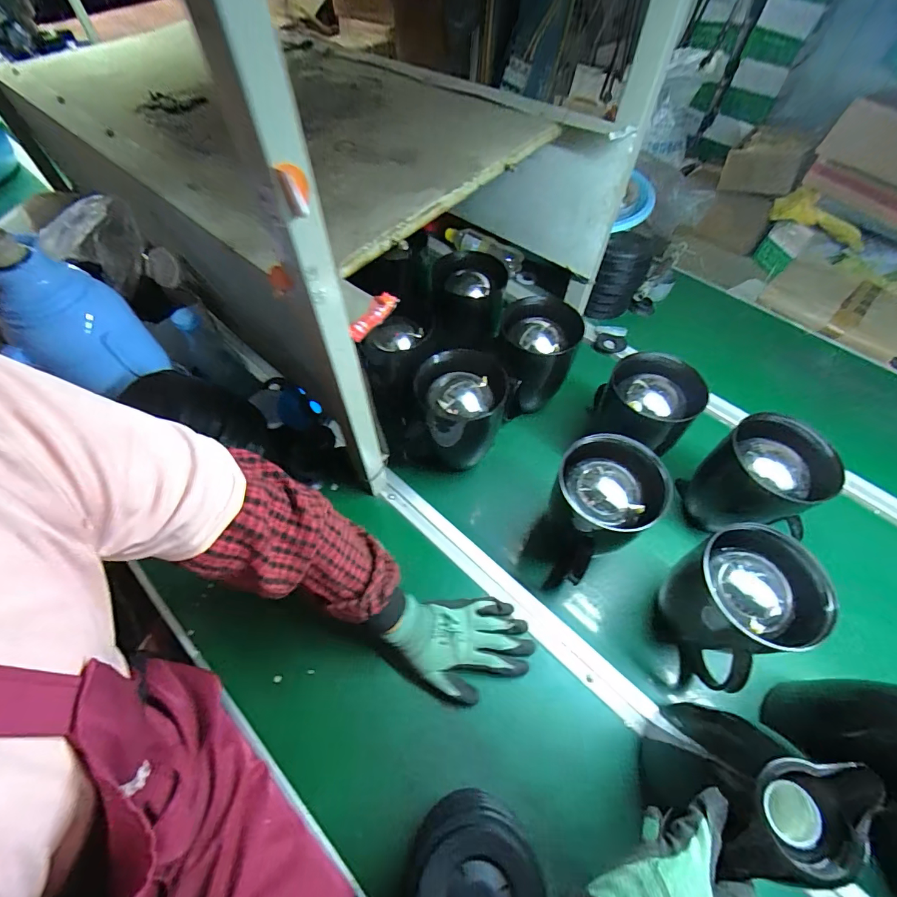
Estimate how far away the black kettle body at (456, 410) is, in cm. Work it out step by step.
Edge pixels: (456, 349), (456, 472)
Physical size: about 19.6 cm
Size in pixels = 472 - 349 = 123 px
Focal length: about 420 px
Distance = focal length * physical size / size in pixels = 420 * 19.6 / 123 = 66.9 cm
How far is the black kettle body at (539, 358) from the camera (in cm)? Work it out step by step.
Edge pixels: (559, 299), (509, 419)
Physical size: about 22.3 cm
Size in pixels = sqrt((559 - 509)^2 + (419 - 299)^2) = 130 px
Distance = focal length * physical size / size in pixels = 420 * 22.3 / 130 = 72.0 cm
